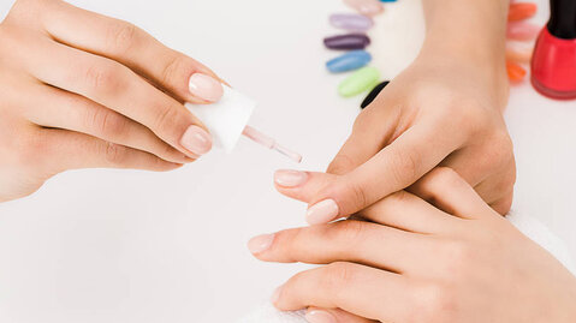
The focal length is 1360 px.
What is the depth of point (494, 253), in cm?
64.9
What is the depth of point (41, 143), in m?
0.71
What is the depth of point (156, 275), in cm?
78.6
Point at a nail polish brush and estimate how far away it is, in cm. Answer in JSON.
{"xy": [235, 123], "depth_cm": 65.3}
